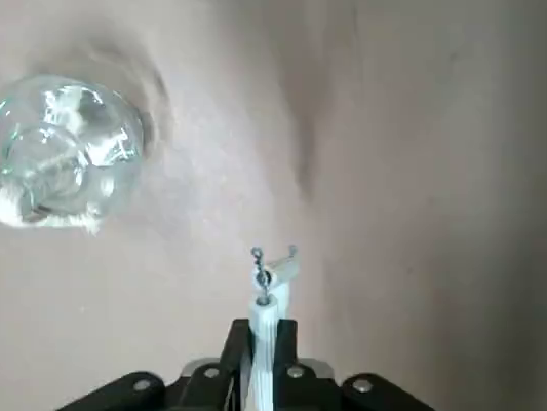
- dist pixel (24,159) to pixel (346,146) (cm): 17
- white clay triangle (x, y): (267,285)
